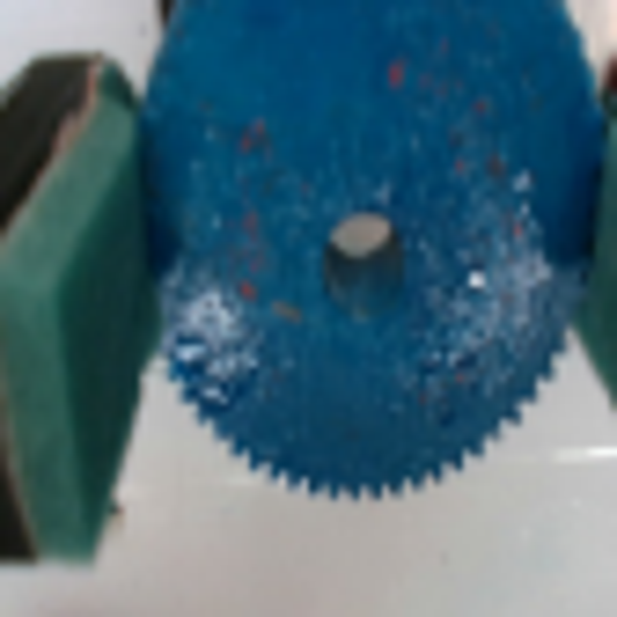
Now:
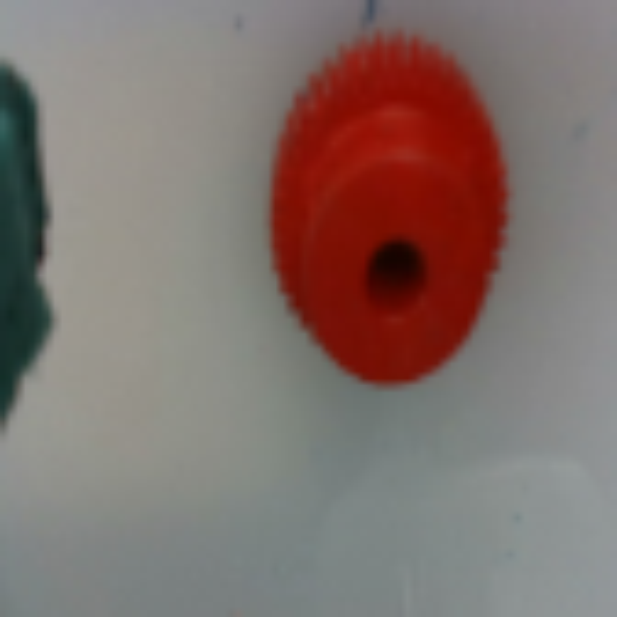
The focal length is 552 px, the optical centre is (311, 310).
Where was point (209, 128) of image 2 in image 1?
out of view
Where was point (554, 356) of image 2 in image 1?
out of view
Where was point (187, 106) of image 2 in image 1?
out of view
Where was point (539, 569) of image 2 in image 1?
out of view
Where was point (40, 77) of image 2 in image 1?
out of view
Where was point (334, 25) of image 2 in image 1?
out of view
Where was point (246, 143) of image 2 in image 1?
out of view
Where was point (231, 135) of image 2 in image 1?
out of view
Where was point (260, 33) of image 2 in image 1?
out of view
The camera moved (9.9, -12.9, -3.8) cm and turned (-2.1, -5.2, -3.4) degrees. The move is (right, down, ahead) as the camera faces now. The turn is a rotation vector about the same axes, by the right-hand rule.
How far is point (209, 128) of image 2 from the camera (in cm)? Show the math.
Same point in image 1: out of view, so can't triangulate
Depth ~ 30.3 cm
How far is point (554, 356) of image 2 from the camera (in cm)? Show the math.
Same point in image 1: out of view, so can't triangulate
Depth ~ 34.4 cm
